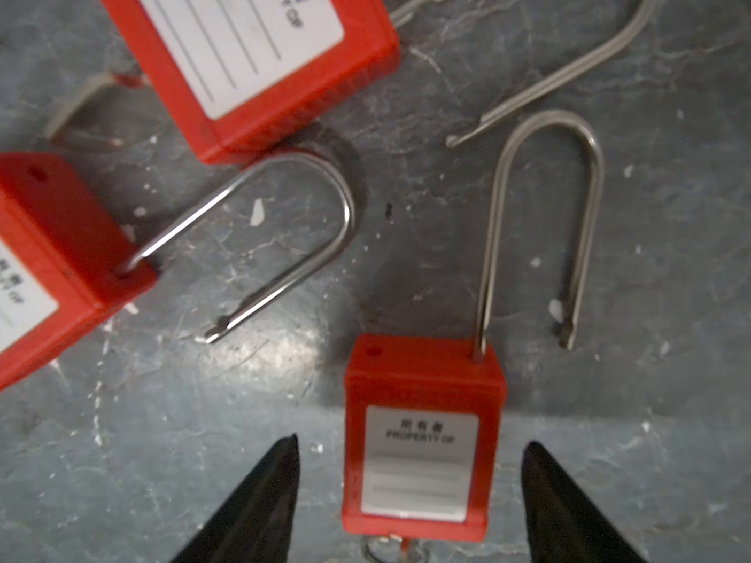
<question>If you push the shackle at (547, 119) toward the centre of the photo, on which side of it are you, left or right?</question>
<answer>right</answer>
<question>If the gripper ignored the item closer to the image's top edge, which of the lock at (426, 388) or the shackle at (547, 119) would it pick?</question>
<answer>the lock</answer>
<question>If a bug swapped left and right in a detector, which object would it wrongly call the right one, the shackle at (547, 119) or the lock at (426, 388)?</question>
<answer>the lock</answer>
